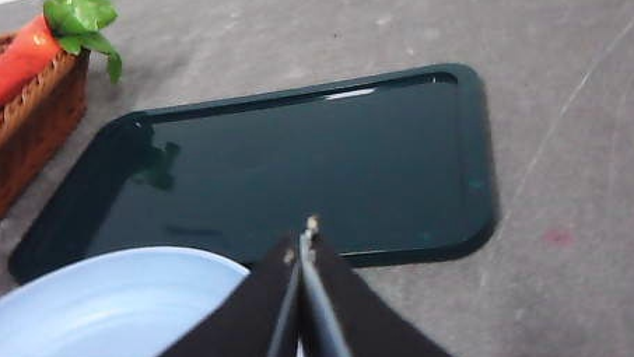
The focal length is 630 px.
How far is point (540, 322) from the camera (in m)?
0.24
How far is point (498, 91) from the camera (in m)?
0.37
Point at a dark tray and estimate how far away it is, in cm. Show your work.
Location: (384, 156)
Edge pixels: (48, 203), (489, 157)
Size in pixels = sqrt((489 - 48)**2 + (203 - 157)**2) = 443 px
Actual size ~ 26.6 cm
Distance from the camera = focal length * actual size / size in pixels = 630 * 26.6 / 443 = 37.8 cm
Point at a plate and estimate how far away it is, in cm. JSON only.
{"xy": [108, 311], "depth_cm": 31.1}
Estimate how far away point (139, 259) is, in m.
0.30
